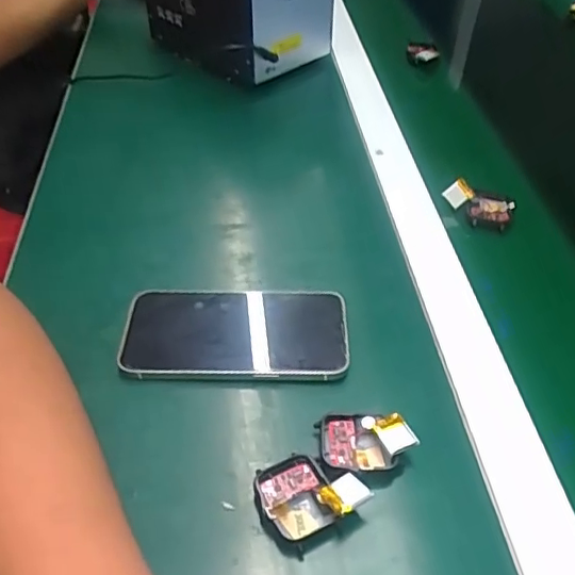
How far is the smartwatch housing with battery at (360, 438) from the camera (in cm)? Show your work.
Opposite edges: (319, 444), (419, 441)
Real size across the line of sight ≈ 5.6 cm
Size in the image = √((419 - 319)² + (444 - 441)²) = 100 px
Focal length ≈ 600 px
Distance from the camera = focal length · real size / size in the image = 600 · 5.6 / 100 = 33.6 cm
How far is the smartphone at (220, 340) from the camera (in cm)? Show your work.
Opposite edges: (122, 338), (348, 340)
Real size across the line of sight ≈ 15.0 cm
Size in the image = √((348 - 122)² + (340 - 338)²) = 226 px
Distance from the camera = focal length · real size / size in the image = 600 · 15.0 / 226 = 39.8 cm
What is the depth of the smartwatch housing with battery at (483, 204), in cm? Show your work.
Opposite edges: (442, 192), (510, 221)
Real size across the line of sight ≈ 6.2 cm
Size in the image = √((510 - 442)² + (221 - 192)²) = 74 px
Distance from the camera = focal length · real size / size in the image = 600 · 6.2 / 74 = 50.3 cm
